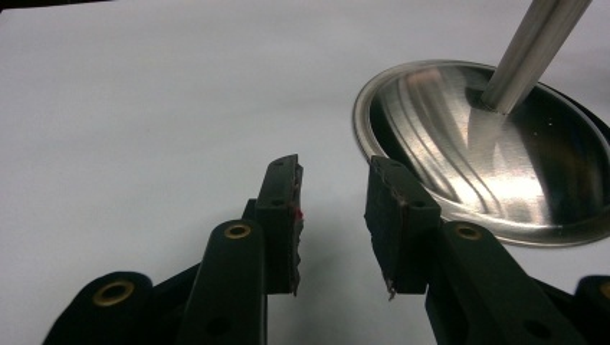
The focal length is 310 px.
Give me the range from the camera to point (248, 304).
~5.1 centimeters
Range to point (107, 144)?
~16.6 centimeters
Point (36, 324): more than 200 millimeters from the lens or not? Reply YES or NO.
NO
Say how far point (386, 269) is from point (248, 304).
~4.6 centimeters
